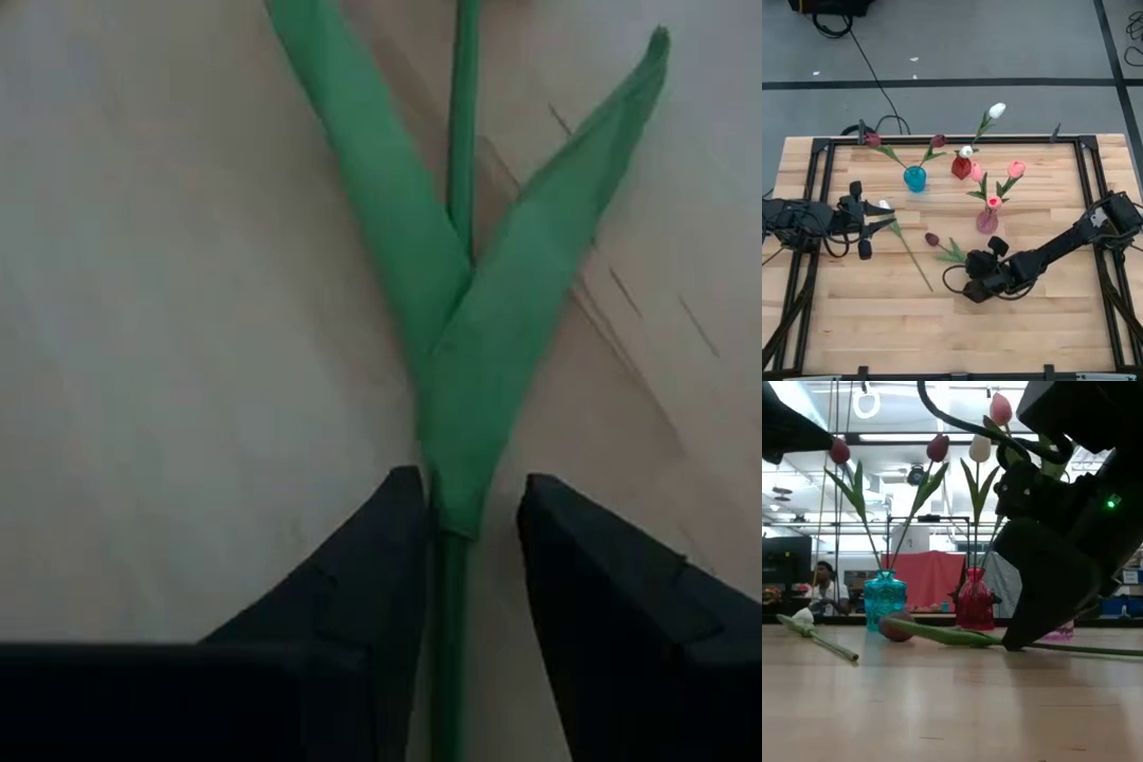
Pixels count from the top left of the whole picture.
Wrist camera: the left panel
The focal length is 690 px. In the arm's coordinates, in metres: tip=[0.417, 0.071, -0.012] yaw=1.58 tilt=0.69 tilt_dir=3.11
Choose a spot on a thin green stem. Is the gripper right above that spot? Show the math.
Thin green stem: at (452, 615)
Spot straight below the gripper: (478, 500)
Offset right in the picture ≈ -0.004 m
Offset up in the picture ≈ -0.017 m
Picture right, in the arm's axes = (cos(yaw), sin(yaw)) = (cos(1.58), sin(1.58)) = (-0.009, 1.000)
Picture up, in the arm's axes = (-sin(yaw), cos(yaw)) = (-1.000, -0.009)
Move = offset right * picture right + offset up * picture up = -0.004 * (-0.009, 1.000) + (-0.017) * (-1.000, -0.009) = (0.017, -0.004) m
Target = tip + move = (0.417, 0.071) + (0.017, -0.004) = (0.434, 0.067) m
Distance to move = sqrt(0.017^2 + (-0.004)^2) = 0.017 m
Lined up (within 0.02 m)? 0.017 < 0.02, so yes
